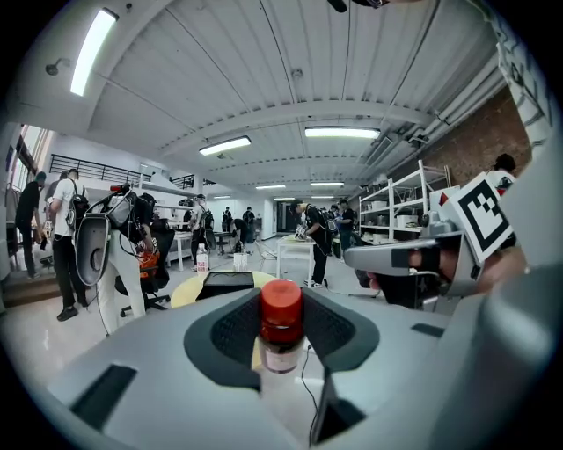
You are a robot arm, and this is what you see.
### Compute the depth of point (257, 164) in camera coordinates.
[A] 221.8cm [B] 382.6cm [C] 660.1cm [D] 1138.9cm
B

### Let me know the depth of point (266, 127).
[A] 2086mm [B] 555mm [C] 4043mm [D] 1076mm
A

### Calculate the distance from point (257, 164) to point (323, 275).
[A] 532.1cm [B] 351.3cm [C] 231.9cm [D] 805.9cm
B

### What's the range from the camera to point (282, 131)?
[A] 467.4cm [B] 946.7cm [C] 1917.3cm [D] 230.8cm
D

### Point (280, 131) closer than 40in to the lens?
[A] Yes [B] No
B

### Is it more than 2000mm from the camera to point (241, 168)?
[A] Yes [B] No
A

